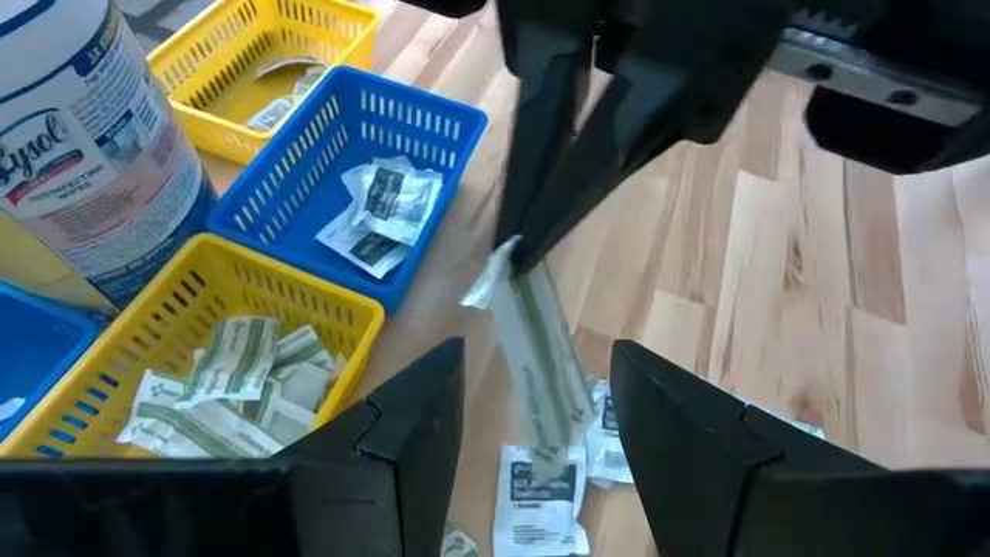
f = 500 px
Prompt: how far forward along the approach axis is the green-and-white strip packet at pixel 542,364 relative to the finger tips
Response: Around 1.9cm forward.

